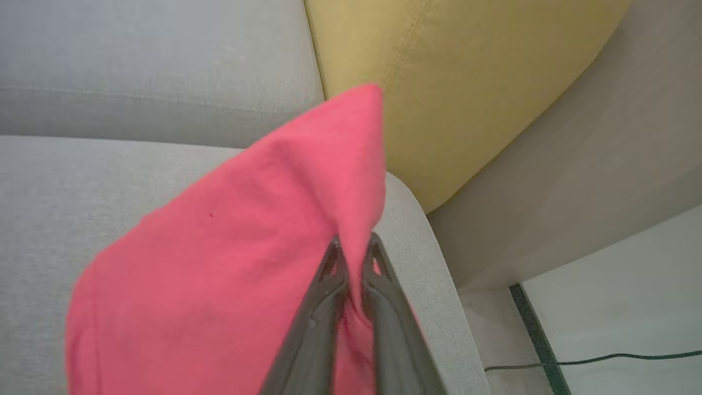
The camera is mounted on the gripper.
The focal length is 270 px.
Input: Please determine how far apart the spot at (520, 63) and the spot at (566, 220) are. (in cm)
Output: distance from the spot at (520, 63) to the spot at (566, 220) is roughly 28.4 cm
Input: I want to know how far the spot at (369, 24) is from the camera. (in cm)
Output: The range from the camera to the spot at (369, 24) is 37.3 cm.
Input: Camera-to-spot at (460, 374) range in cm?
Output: The camera depth at the spot at (460, 374) is 25.4 cm.
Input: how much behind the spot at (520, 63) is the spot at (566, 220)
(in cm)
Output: Seen from the camera, the spot at (566, 220) lies further off than the spot at (520, 63) by about 12.6 cm.
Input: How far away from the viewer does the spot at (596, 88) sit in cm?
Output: The distance from the camera to the spot at (596, 88) is 38.2 cm.
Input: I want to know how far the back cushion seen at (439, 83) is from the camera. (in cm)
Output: The back cushion seen at (439, 83) is at a depth of 34.1 cm.
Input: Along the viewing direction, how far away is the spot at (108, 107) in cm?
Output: The spot at (108, 107) sits 33.4 cm from the camera.
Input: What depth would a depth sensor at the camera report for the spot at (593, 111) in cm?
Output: The camera sees the spot at (593, 111) at a depth of 39.2 cm.
